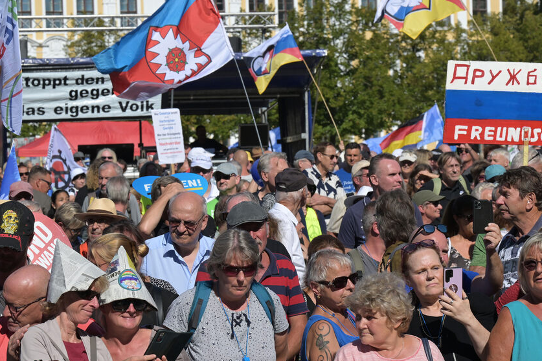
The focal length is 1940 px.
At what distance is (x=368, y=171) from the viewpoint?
17.6 metres

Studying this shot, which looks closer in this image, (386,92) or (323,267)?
(323,267)

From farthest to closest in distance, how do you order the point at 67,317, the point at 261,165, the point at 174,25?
the point at 174,25 > the point at 261,165 > the point at 67,317

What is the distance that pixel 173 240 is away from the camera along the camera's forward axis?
11612mm

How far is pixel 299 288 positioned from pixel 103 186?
850 cm

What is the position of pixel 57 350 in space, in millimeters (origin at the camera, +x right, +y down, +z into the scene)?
(-867, 695, 7876)

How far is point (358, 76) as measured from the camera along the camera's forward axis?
77.9 m

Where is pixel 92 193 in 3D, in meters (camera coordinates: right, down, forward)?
(-1.79, 0.13, 19.51)

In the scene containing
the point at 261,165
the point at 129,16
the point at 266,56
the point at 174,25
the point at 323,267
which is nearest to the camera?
the point at 323,267

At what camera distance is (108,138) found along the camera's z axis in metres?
69.4

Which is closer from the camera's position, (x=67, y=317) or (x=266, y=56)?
(x=67, y=317)

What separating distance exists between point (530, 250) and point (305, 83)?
23899 millimetres

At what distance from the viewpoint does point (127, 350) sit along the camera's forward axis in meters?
8.26

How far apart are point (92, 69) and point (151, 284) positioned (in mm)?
20956

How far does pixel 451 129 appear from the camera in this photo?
58.8 feet

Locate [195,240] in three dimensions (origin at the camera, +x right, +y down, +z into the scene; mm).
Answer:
(-455, 364, 11628)

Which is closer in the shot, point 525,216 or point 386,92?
point 525,216

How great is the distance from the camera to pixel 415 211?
13.2 metres

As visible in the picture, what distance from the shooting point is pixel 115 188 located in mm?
15916

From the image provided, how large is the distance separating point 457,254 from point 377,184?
339 centimetres

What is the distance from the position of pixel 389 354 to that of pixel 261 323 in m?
1.20

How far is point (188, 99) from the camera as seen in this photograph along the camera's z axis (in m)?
35.1

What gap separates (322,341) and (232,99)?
26.6 m
